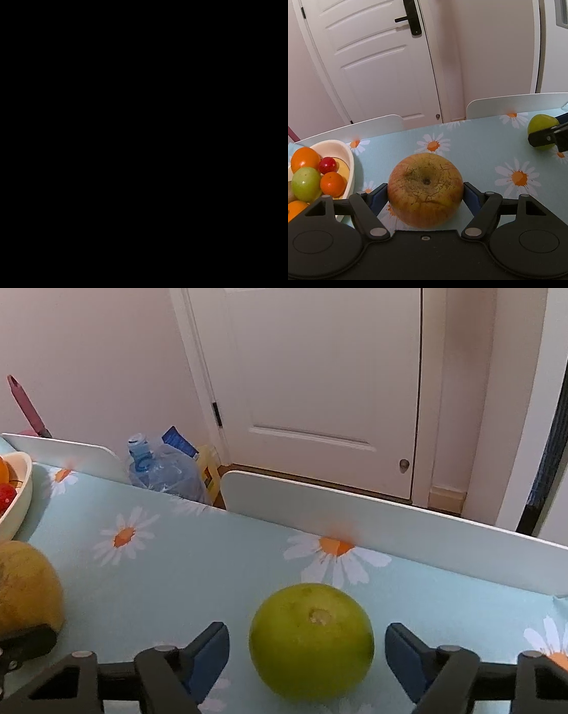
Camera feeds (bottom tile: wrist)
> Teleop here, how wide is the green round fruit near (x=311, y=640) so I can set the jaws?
around 4.6 centimeters
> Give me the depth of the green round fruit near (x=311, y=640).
around 12.2 centimeters
